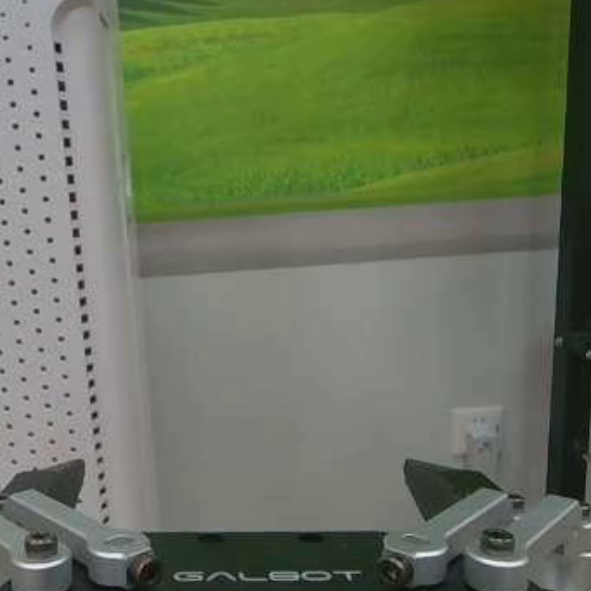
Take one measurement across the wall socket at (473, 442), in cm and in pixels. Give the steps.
Physical span ≈ 7.8 cm
Edge pixels: (453, 442), (503, 442)
Apparent span = 503 − 453 = 50 px
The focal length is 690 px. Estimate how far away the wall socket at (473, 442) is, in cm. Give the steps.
Depth = focal length × physical span / apparent span = 690 × 7.8 / 50 = 107.6 cm
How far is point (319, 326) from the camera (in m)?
1.087
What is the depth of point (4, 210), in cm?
52.3
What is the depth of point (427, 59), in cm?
100.0
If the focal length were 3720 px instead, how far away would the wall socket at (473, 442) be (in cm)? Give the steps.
Depth = focal length × physical span / apparent span = 3720 × 7.8 / 50 = 580.3 cm
